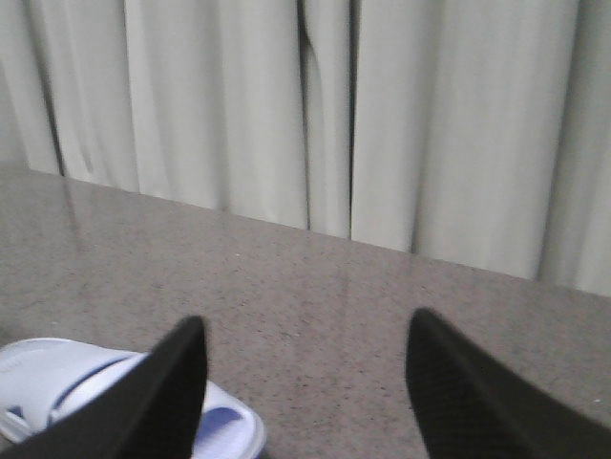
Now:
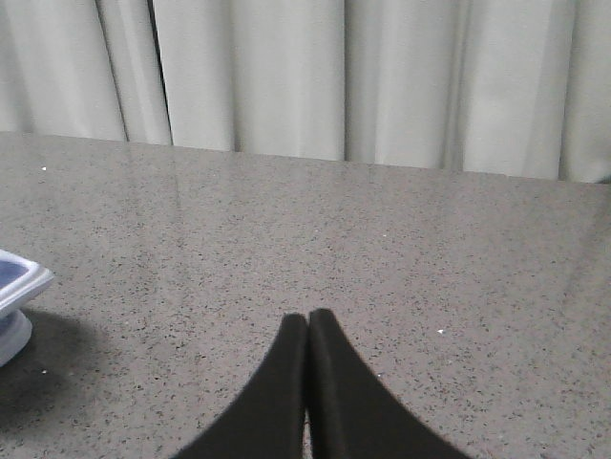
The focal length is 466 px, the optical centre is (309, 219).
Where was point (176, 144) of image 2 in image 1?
[354, 239]
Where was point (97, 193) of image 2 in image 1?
[285, 292]
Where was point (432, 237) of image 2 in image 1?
out of view
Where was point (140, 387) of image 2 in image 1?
out of view
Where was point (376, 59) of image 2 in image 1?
[593, 179]
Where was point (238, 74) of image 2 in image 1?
[427, 178]
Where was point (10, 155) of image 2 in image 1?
[211, 236]
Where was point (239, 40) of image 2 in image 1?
[433, 146]
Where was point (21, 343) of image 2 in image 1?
out of view
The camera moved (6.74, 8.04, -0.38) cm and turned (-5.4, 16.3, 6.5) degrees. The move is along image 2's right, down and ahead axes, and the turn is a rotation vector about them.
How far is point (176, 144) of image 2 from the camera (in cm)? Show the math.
Same point in image 1: (354, 239)
Lens distortion: small
With the camera's turn undone = (354, 239) rotated by (5.4, -16.3, -6.5) degrees = (220, 197)
Parallax in y = 197 − 144 = 53 px
Pixels from centre = 197 − 219 = -22 px
Depth = (focal length × move down − pixels from centre × move ahead) / parallax = (466 × 8.04 − (-22) × (-0.38)) / 53 = (3746.64 − 8.36) / 53 = 3738.28 / 53 = 70.5 cm
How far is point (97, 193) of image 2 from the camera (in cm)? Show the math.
Same point in image 1: (285, 292)
Lens distortion: small
With the camera's turn undone = (285, 292) rotated by (5.4, -16.3, -6.5) degrees = (154, 260)
Parallax in y = 260 − 193 = 67 px
Pixels from centre = 260 − 219 = 41 px
Depth = (focal length × move down − pixels from centre × move ahead) / parallax = (466 × 8.04 − 41 × (-0.38)) / 67 = (3746.64 − (-15.58)) / 67 = 3762.22 / 67 = 56.2 cm
